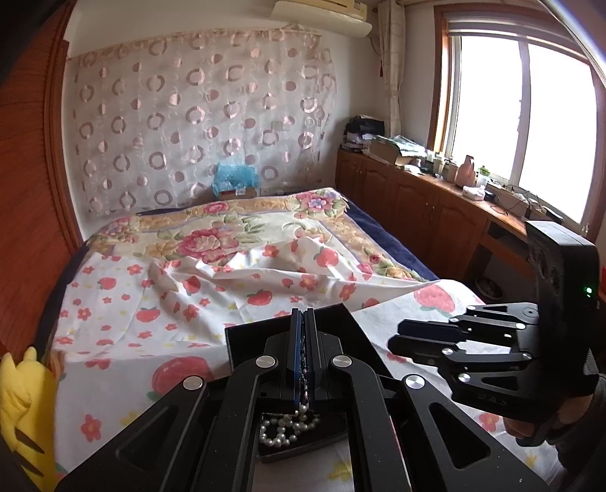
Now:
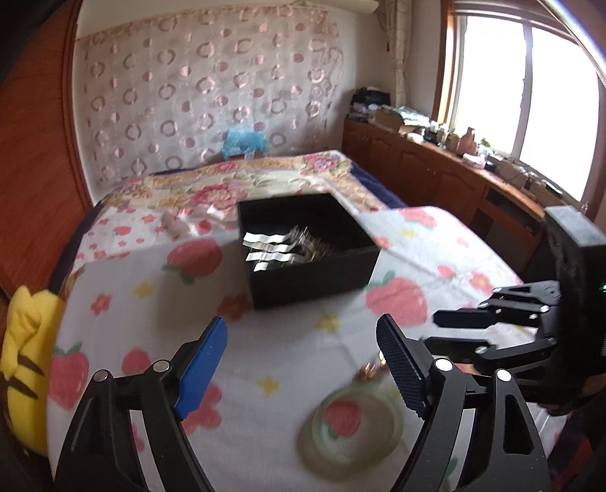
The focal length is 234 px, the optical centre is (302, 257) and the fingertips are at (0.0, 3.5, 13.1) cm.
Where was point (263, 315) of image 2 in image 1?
[271, 466]
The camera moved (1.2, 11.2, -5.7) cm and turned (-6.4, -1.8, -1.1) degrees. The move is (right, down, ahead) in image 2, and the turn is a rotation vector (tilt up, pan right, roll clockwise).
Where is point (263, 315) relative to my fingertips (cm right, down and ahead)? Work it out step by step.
Match in image 1: (271, 466)
Lens distortion: too large to triangulate
Depth by eye ≈ 22.0 cm
Right of the camera ≈ -3.8 cm
Down from the camera ≈ 5.6 cm
From the fingertips = (right, down, depth) - fingertips = (-3.8, 5.6, 22.0) - (0.0, 3.5, 13.1) = (-3.8, 2.1, 8.9) cm
Is that point where the fingertips would close? no
